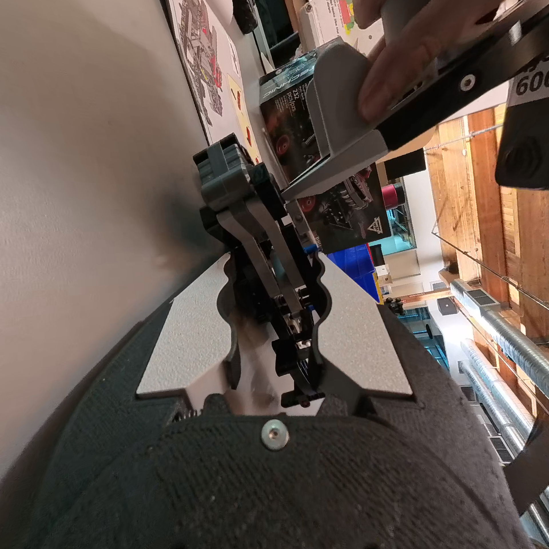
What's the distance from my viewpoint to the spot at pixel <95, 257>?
Maybe 86 mm.
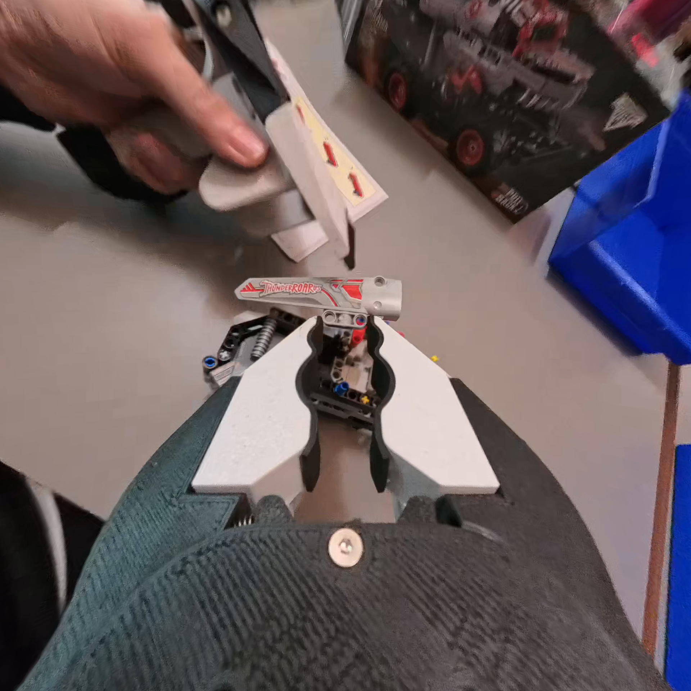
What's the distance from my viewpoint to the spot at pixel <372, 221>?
Maybe 273 mm.
